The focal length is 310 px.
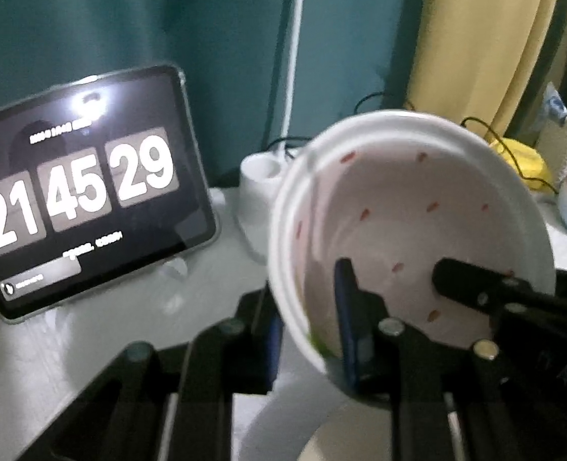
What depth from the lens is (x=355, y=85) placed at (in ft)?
1.067

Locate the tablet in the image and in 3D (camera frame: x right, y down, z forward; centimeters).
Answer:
[84, 188], at (-17.0, -2.9, 22.2)

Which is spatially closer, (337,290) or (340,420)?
(337,290)

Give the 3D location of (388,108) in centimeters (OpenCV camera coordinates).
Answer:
(14.1, -16.2, 37.6)

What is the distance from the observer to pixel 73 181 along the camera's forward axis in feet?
0.708

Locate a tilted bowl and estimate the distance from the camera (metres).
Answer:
(412,219), 0.152 metres

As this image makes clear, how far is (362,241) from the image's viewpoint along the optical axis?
5.94 inches

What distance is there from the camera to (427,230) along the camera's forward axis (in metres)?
0.150

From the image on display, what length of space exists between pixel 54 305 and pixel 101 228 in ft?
0.281

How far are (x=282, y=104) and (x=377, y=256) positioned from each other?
203 mm

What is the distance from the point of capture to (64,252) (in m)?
0.219

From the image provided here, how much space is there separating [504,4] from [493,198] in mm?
319

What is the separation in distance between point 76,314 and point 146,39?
0.270 m

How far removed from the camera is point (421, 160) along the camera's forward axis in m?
0.135

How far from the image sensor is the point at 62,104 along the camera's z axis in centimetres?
19.6

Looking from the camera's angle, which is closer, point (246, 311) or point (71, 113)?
point (246, 311)

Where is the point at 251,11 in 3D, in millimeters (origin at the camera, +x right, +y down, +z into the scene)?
(-32, -191, 224)

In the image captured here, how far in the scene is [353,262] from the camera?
14.8 cm

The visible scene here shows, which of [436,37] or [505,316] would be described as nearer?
[505,316]
